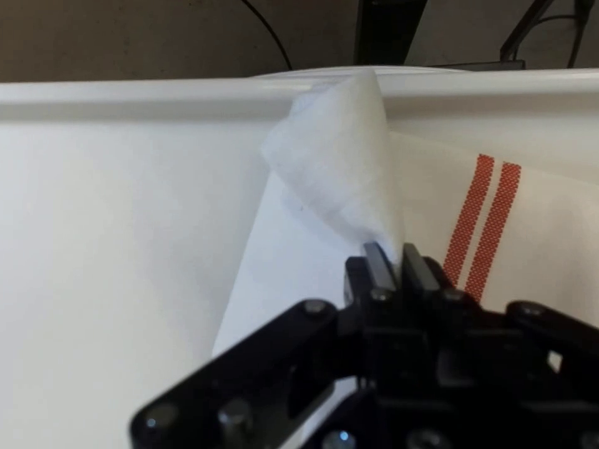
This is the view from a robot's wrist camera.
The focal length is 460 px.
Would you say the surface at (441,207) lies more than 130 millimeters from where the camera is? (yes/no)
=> yes
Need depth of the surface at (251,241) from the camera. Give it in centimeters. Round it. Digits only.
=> 27
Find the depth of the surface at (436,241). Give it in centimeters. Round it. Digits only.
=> 26
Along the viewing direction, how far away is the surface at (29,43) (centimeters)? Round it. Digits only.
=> 109
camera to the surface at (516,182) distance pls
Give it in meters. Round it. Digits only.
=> 0.26
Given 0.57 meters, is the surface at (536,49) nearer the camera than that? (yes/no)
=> no
